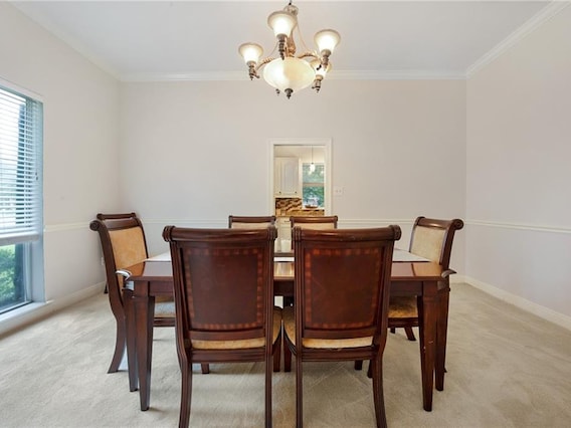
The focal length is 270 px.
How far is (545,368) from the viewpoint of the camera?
5.61 ft

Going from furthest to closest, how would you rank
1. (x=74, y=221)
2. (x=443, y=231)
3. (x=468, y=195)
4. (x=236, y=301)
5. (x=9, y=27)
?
(x=468, y=195), (x=74, y=221), (x=9, y=27), (x=443, y=231), (x=236, y=301)

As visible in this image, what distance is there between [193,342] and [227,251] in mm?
491

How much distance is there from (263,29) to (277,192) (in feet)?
11.6

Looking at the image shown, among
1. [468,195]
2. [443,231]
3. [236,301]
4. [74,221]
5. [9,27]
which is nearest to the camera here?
[236,301]

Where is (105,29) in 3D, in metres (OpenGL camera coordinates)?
(-1.84, 1.88, -2.74)

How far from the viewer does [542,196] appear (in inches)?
98.9

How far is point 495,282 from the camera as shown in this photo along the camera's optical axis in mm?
3074

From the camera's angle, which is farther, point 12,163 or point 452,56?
point 452,56

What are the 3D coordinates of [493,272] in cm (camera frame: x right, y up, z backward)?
(246, -70, -311)

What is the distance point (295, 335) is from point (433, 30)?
317 centimetres

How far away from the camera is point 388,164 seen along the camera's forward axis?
3.61 metres

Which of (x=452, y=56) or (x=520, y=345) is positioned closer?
(x=520, y=345)

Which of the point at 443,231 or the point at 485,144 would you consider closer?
the point at 443,231

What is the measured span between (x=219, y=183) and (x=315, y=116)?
1.60 m

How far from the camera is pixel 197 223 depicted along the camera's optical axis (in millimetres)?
3747

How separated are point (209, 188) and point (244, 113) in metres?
1.14

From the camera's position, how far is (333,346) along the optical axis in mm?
1242

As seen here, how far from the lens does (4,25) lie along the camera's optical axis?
2.27 meters

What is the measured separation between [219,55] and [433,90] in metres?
2.82

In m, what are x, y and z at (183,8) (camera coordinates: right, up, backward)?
(-0.92, 1.86, -2.42)

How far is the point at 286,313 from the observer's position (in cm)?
155

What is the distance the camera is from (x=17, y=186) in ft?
8.11
